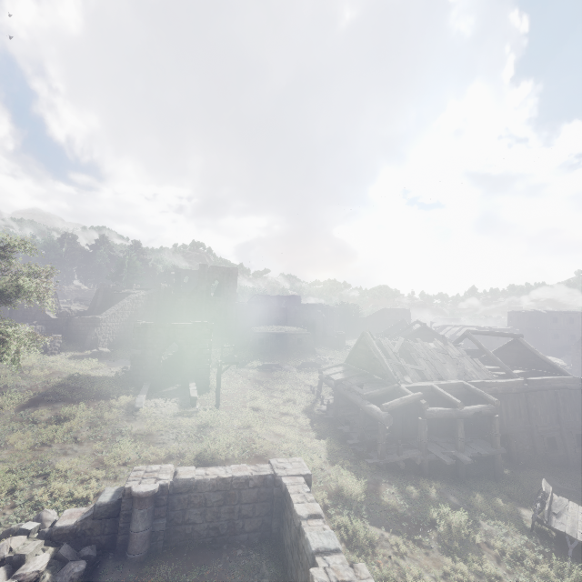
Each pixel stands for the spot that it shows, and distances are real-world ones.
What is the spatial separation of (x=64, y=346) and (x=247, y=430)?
87.3 ft

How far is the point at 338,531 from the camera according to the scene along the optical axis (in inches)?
425

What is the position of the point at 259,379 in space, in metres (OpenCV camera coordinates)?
(-3.21, 9.07, 29.78)

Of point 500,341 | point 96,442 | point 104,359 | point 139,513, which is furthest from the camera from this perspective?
point 500,341

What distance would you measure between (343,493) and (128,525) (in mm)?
8263

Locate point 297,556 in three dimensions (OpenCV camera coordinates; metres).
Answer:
(0.18, 7.12, 7.81)

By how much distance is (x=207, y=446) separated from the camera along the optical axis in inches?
568

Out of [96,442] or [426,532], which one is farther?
[96,442]

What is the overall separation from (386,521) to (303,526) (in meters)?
6.00

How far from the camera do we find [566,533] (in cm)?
1099

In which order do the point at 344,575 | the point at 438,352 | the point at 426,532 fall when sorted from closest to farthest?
the point at 344,575, the point at 426,532, the point at 438,352

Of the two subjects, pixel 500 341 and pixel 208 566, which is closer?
pixel 208 566

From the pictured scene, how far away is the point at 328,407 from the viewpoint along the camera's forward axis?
2319 centimetres

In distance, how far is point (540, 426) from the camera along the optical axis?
1945 cm

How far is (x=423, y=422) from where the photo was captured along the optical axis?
1579 centimetres

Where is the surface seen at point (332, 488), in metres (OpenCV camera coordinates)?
(1.82, 8.70, 12.80)

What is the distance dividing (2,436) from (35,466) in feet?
11.5

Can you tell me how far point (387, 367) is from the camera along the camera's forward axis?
19672 millimetres

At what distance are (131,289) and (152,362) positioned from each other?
24.0 metres

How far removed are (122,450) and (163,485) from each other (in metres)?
5.98

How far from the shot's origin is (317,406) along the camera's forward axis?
2441cm

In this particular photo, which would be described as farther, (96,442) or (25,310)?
(25,310)

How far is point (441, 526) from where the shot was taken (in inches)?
438
